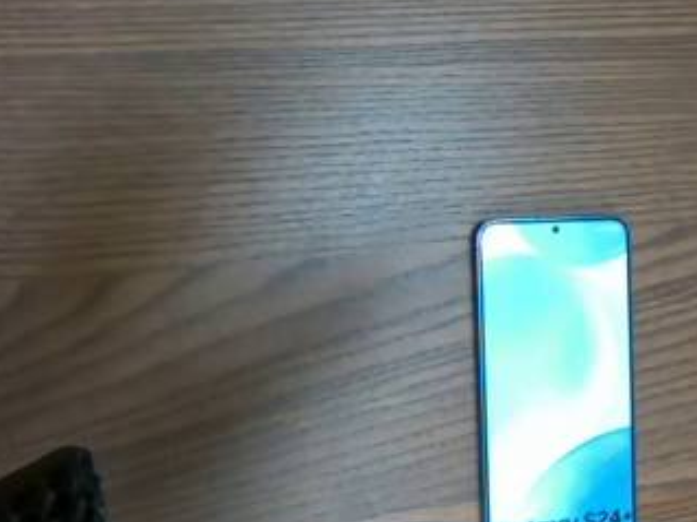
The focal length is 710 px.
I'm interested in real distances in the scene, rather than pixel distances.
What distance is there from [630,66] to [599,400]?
0.531 ft

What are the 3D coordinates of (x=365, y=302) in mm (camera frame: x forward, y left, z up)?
(319, -9, -18)

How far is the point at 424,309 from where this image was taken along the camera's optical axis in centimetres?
32.2

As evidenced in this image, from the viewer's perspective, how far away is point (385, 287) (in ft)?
1.050

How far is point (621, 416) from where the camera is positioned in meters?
0.326

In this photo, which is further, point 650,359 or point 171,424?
point 650,359

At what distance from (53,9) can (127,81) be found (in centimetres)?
3.9

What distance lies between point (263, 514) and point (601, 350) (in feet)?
0.554

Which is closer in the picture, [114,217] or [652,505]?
[114,217]

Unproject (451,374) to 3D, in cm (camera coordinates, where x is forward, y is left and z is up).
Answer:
(32.5, -4.8, -5.2)

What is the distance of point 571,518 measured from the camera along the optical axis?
326mm

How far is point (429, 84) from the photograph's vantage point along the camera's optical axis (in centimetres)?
31.8

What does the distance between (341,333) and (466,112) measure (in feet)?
0.376

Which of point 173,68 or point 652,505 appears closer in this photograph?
point 173,68

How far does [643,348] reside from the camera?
336 millimetres

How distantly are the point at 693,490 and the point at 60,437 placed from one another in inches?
11.63

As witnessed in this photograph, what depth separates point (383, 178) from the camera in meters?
0.317

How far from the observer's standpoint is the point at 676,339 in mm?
337

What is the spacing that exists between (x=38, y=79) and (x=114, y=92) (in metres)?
0.029

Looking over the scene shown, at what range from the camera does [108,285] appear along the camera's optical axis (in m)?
0.307

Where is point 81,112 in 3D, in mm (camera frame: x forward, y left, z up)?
(303, 107, 61)
